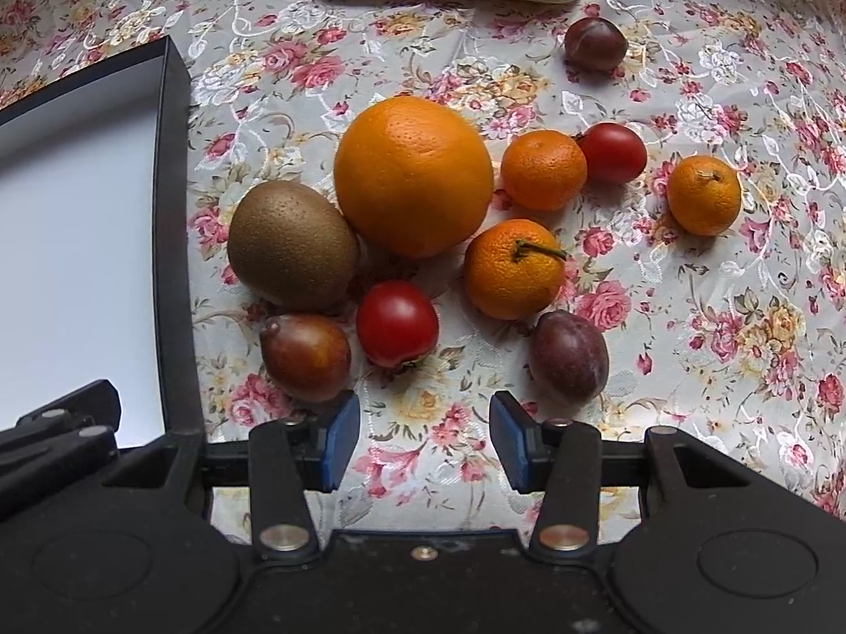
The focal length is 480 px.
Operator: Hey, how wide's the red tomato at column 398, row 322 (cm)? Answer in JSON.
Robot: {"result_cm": 3.3}
